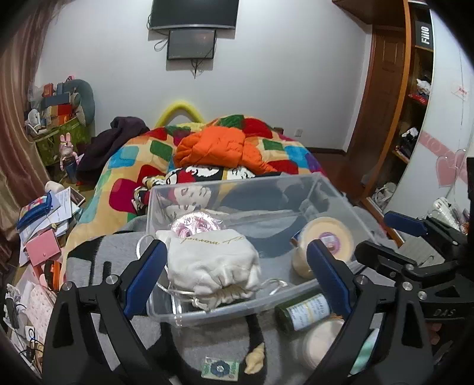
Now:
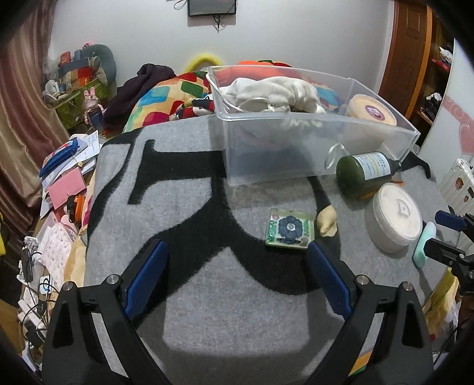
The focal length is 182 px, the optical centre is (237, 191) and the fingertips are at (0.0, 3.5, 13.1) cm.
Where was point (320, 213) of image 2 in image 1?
[248, 356]
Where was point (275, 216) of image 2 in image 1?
[208, 359]
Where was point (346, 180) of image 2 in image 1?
[281, 322]
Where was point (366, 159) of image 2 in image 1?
[301, 310]
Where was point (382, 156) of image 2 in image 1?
[323, 300]
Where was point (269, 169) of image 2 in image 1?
[209, 316]
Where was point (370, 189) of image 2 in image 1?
[302, 332]
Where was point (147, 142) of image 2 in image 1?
[105, 265]
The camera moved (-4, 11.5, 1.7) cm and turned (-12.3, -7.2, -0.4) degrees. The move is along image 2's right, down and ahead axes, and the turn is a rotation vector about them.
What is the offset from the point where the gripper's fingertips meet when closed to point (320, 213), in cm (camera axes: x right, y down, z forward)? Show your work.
Match in image 1: (248, 356)
Lens distortion: too large to triangulate
Estimated depth ≈ 13.6 cm
Right of the camera ≈ 6.7 cm
Down from the camera ≈ 1.8 cm
Offset = (right, down, depth) − fingertips = (6.7, 1.8, 13.6) − (0.0, 3.5, 13.1) = (6.7, -1.7, 0.5) cm
If I closed now, would that point be between the fingertips? no
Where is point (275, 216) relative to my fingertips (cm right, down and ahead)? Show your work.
Match in image 1: (208, 359)
Lens distortion: too large to triangulate
Estimated depth ≈ 13.6 cm
Right of the camera = (x − centre x) × depth ÷ focal length = (275 − 237) × 13.6 ÷ 182 = 2.8 cm
Down from the camera = (y − centre y) × depth ÷ focal length = (216 − 191) × 13.6 ÷ 182 = 1.9 cm
Offset = (right, down, depth) − fingertips = (2.8, 1.9, 13.6) − (0.0, 3.5, 13.1) = (2.8, -1.6, 0.5) cm
If I closed now, would that point be between the fingertips? maybe
